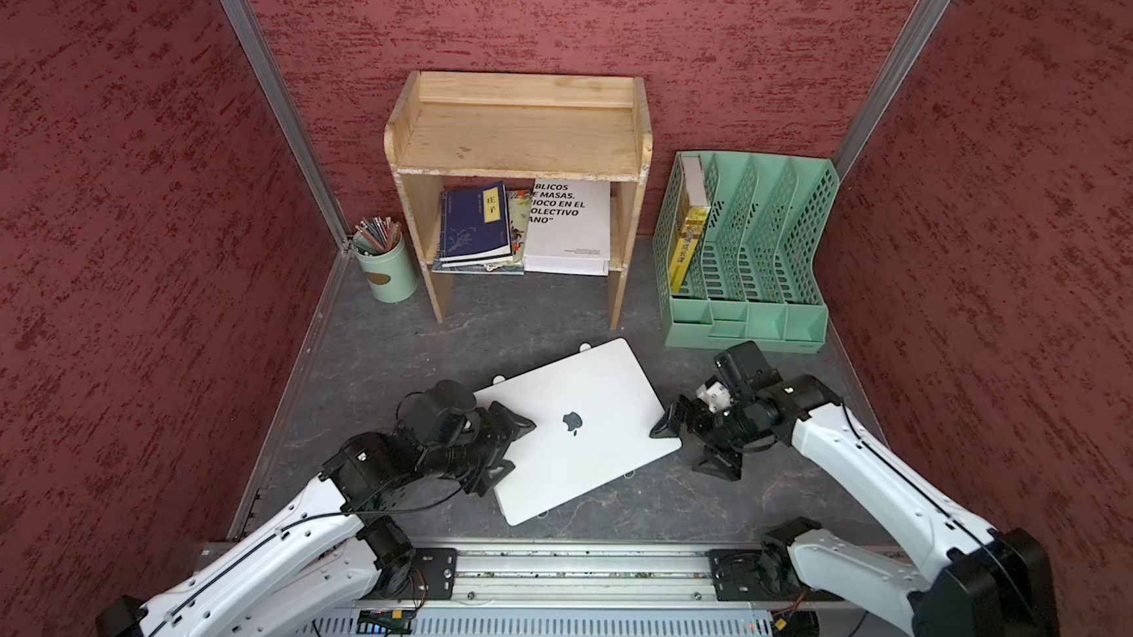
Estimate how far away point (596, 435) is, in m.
0.770
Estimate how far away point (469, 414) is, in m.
0.567
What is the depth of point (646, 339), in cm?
104.4
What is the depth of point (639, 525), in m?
0.806
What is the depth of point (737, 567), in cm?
75.6
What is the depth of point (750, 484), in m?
0.853
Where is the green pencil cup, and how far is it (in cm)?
(396, 283), 106.6 cm
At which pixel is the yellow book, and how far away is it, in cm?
(680, 267), 104.8 cm
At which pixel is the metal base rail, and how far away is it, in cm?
(431, 592), 73.7 cm
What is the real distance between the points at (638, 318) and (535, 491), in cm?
47.7
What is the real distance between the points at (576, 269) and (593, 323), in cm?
23.2
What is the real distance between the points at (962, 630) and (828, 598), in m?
0.396
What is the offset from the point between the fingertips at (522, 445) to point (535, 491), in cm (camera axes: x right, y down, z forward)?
2.1, 7.2, 0.2
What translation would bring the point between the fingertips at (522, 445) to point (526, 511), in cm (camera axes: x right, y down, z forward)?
0.7, 9.6, -1.2
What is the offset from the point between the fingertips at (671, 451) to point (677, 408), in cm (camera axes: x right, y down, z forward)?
-0.4, -8.6, -5.5
